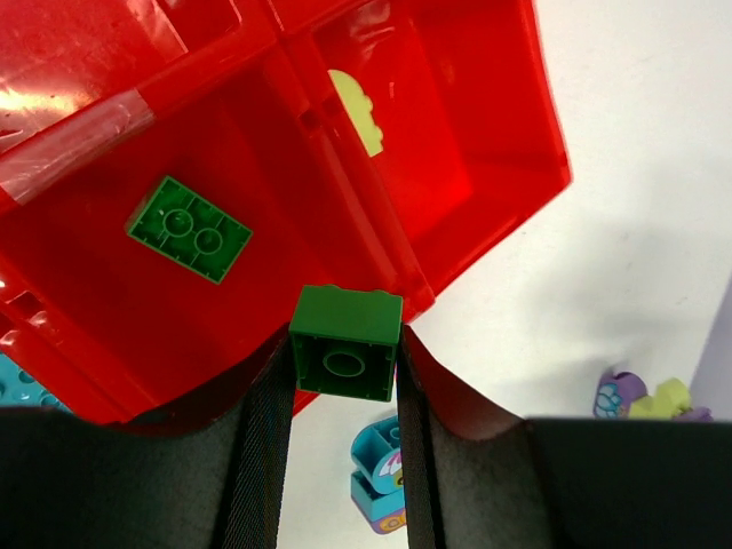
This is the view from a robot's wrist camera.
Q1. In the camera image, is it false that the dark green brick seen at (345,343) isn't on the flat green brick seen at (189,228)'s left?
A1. no

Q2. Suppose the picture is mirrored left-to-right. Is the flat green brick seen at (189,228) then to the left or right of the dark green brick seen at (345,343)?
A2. right

